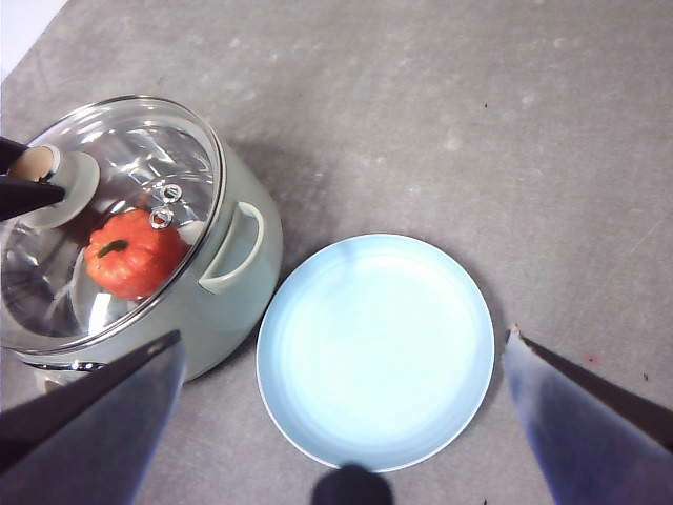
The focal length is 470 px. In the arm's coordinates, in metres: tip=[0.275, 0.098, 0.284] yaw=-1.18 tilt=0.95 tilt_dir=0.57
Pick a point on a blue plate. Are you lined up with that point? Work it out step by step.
Blue plate: pixel (374, 347)
Where the gripper would land, going straight down: (428, 472)
Offset right in the picture ≈ -0.036 m
Offset up in the picture ≈ 0.098 m
Picture right, in the arm's axes = (cos(yaw), sin(yaw)) = (cos(-1.18), sin(-1.18)) = (0.381, -0.925)
Picture up, in the arm's axes = (-sin(yaw), cos(yaw)) = (0.925, 0.381)
Move = offset right * picture right + offset up * picture up = -0.036 * (0.381, -0.925) + 0.098 * (0.925, 0.381) = (0.077, 0.071) m
Goal = tip + move = (0.275, 0.098) + (0.077, 0.071) = (0.352, 0.169) m
Length of the move = sqrt(0.077^2 + 0.071^2) = 0.105 m
Lined up (within 0.02 m)? 0.105 >= 0.02, so no
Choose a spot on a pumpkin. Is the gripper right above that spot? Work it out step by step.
Pumpkin: pixel (131, 257)
Where the gripper would land, going straight down: (428, 472)
Offset right in the picture ≈ -0.223 m
Offset up in the picture ≈ 0.157 m
Picture right, in the arm's axes = (cos(yaw), sin(yaw)) = (cos(-1.18), sin(-1.18)) = (0.381, -0.925)
Picture up, in the arm's axes = (-sin(yaw), cos(yaw)) = (0.925, 0.381)
Move = offset right * picture right + offset up * picture up = -0.223 * (0.381, -0.925) + 0.157 * (0.925, 0.381) = (0.060, 0.266) m
Goal = tip + move = (0.275, 0.098) + (0.060, 0.266) = (0.335, 0.364) m
Length of the move = sqrt(0.060^2 + 0.266^2) = 0.273 m
Lined up (within 0.02 m)? 0.273 >= 0.02, so no
